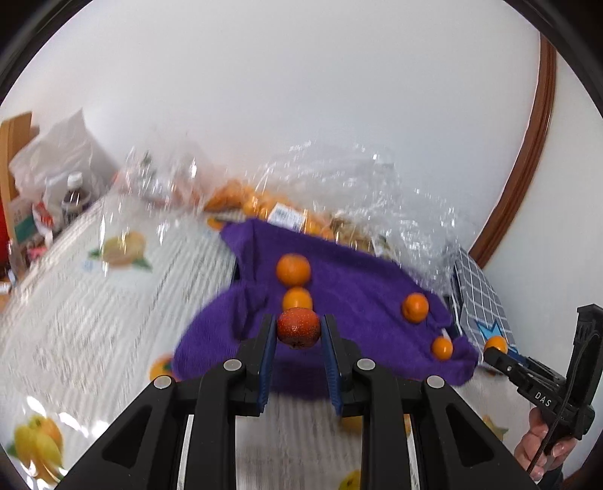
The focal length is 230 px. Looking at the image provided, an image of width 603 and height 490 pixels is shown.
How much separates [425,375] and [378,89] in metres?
0.503

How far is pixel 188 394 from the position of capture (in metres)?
0.065

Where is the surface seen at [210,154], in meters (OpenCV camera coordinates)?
(-0.177, -0.217, 0.408)

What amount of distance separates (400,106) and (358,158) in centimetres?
17.3

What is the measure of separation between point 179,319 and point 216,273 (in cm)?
7.9

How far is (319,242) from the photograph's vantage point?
1.113ft

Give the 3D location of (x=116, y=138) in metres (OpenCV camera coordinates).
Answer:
(-0.406, -0.277, 0.342)

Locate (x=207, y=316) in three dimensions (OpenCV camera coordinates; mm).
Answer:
(-70, 42, 166)

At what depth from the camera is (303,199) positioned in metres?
0.410

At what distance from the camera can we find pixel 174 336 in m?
0.172

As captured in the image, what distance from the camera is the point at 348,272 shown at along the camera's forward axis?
352 mm

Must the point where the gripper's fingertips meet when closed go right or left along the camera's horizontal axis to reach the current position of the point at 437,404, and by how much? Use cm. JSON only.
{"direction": "right", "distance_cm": 4.5}

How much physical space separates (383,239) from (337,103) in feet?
0.930

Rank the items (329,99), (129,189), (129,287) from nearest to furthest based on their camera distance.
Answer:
1. (129,287)
2. (129,189)
3. (329,99)

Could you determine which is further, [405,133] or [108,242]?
[405,133]

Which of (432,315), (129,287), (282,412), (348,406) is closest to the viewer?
(348,406)

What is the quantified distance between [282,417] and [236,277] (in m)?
0.133

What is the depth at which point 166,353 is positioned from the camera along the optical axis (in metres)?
0.155

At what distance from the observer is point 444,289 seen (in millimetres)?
352

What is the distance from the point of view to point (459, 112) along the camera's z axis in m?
0.374

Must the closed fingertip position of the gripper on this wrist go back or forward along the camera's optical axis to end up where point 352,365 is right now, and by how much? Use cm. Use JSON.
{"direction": "back", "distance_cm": 5.3}

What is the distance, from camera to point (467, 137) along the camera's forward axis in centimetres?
41.4

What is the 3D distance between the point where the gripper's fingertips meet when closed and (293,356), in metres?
0.050

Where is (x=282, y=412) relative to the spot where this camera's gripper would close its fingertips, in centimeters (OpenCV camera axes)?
(-1.2, 8.6, 2.7)

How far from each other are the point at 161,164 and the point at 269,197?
193 millimetres

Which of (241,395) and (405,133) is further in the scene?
(405,133)

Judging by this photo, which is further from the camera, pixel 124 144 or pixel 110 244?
pixel 124 144
